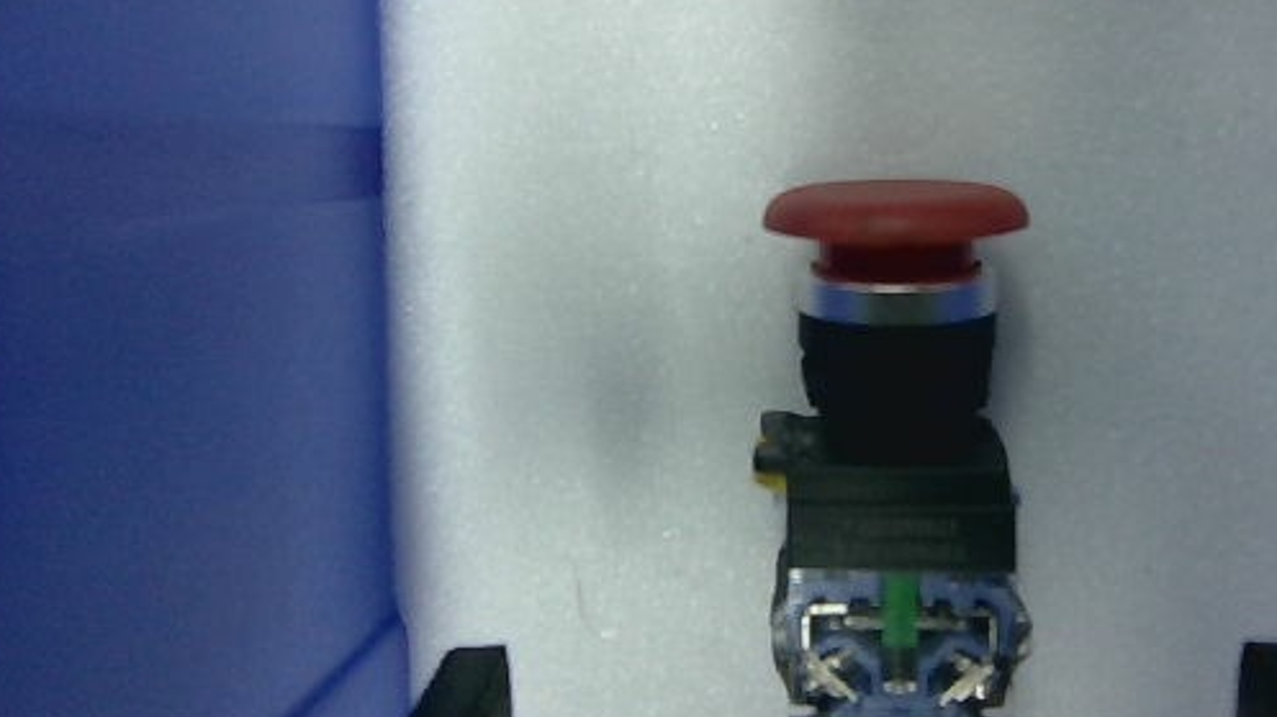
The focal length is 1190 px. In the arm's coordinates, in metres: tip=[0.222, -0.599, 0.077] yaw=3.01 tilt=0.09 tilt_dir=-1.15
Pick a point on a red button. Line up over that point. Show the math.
Red button: at (880, 230)
Going straight down, the gripper lands at: (883, 624)
Error right in the image: about 0.000 m
Error up in the image: about 0.060 m
Image right, in the arm's axes = (cos(yaw), sin(yaw)) = (cos(3.01), sin(3.01)) = (-0.991, 0.131)
Image up, in the arm's axes = (-sin(yaw), cos(yaw)) = (-0.131, -0.991)
Move = error right * image right + error up * image up = 0.000 * (-0.991, 0.131) + 0.060 * (-0.131, -0.991) = (-0.008, -0.059) m
Goal = tip + move = (0.222, -0.599) + (-0.008, -0.059) = (0.214, -0.658) m
Length of the move = sqrt((-0.008)^2 + (-0.059)^2) = 0.060 m
Lined up before moving (within 0.02 m)? 0.060 >= 0.02, so no
